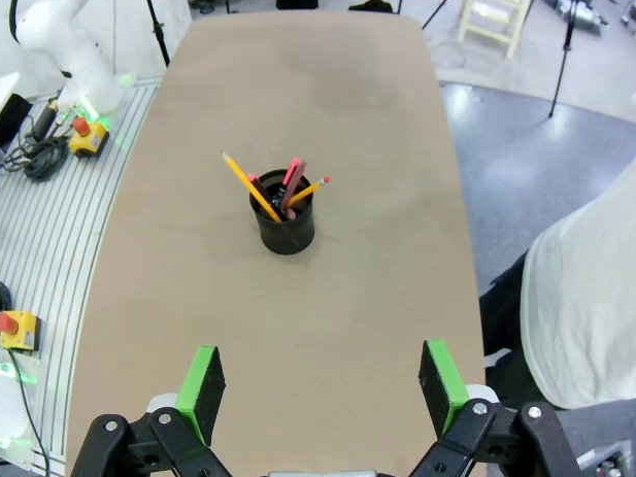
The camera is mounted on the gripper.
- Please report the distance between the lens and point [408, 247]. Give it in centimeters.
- Close to 55.2 cm.
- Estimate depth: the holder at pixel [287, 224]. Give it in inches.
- Somewhere near 18.6 in.
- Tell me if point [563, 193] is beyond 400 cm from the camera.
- No.
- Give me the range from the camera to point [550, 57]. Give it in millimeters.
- Close to 2366 mm.
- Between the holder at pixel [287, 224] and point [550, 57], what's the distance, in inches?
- About 121.0 in.
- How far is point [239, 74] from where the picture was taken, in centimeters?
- Depth: 73.6 cm.
